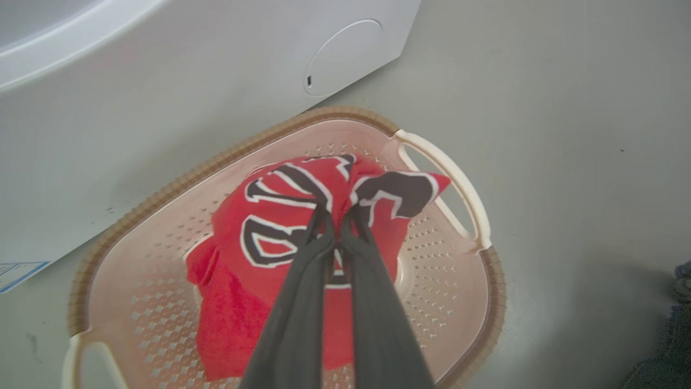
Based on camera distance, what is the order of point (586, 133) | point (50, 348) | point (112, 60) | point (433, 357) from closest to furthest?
1. point (112, 60)
2. point (433, 357)
3. point (50, 348)
4. point (586, 133)

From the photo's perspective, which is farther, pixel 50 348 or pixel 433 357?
pixel 50 348

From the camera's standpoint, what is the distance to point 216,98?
9.50 inches

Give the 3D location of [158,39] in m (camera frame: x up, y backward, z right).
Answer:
(0.094, -0.166, -0.117)

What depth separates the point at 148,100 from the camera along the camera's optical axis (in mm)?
201

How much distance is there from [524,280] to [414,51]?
37.2 centimetres

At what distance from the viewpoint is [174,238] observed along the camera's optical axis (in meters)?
0.26

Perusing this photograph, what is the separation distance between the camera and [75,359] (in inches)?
6.88

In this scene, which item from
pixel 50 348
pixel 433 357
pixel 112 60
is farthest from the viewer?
pixel 50 348

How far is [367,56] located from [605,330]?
476 millimetres

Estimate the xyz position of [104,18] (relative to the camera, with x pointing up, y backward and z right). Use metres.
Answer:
(0.095, -0.143, -0.134)

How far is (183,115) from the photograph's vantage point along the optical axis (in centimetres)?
23.7

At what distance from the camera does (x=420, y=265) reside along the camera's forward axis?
0.979 ft

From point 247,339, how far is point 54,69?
0.787 ft

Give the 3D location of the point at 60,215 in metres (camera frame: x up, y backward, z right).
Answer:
(-0.028, -0.258, -0.284)

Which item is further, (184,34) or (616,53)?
(616,53)

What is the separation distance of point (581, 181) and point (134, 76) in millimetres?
538

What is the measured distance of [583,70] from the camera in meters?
0.42

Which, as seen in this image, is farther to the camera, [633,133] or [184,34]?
[633,133]

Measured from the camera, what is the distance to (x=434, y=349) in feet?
0.74

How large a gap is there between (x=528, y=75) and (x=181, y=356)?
1.949 ft

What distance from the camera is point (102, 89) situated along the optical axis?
0.17 meters

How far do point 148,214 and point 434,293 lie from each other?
271mm
